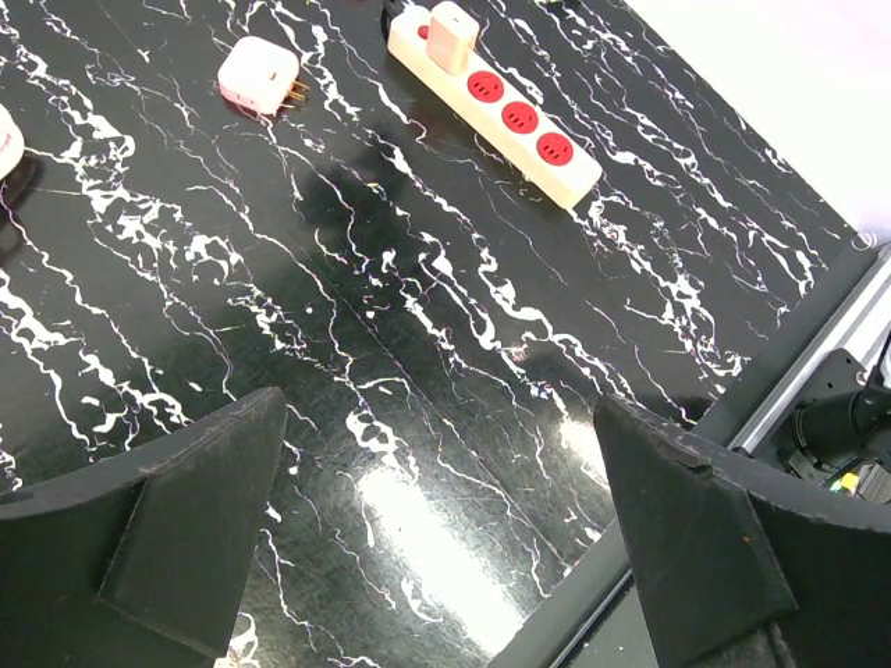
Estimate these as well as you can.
**lateral offset of the small cube located at (x=258, y=73) from the gripper fingers? Answer in meters. Just the number. Use signs: + is left.**
+0.168

**Range to the small cube located at (x=258, y=73)? Answer in meters. Just the number.**
0.476

